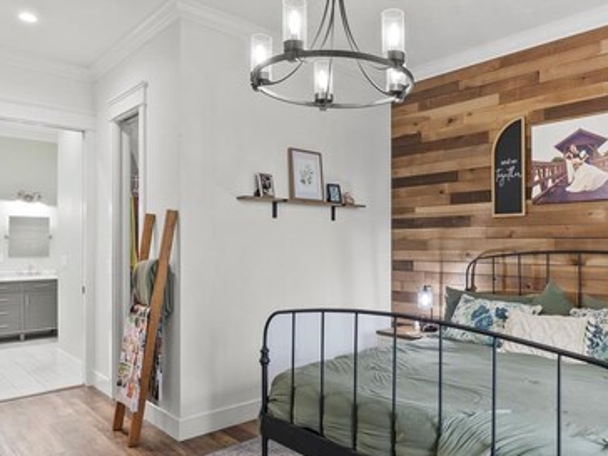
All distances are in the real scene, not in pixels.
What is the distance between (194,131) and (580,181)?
2705 millimetres

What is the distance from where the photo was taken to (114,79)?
466cm

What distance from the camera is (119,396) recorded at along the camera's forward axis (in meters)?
3.76

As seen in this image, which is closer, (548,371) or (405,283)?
(548,371)

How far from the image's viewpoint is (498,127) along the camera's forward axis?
3.91 meters

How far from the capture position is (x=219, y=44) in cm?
380

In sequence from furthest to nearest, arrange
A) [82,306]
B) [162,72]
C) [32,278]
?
[32,278], [82,306], [162,72]

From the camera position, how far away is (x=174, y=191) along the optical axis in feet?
12.1

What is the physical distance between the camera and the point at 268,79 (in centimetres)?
240

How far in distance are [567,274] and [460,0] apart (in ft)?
6.68

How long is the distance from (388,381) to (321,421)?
0.37 meters

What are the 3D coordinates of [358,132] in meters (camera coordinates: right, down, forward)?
(0.52, -0.88, 4.75)

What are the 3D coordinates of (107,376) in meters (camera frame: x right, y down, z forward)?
(-1.65, 1.28, 4.73)

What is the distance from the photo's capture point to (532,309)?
3.10 meters

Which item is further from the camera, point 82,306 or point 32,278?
point 32,278

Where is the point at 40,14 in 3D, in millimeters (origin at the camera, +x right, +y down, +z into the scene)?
(-1794, -1490, 3934)

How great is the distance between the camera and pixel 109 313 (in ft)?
15.2

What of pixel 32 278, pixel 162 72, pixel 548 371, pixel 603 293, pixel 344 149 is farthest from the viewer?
pixel 32 278

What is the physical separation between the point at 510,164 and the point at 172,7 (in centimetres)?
265

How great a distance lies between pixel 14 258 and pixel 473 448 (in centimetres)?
761

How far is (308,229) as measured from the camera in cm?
430

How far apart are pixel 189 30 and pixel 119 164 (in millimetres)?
1476
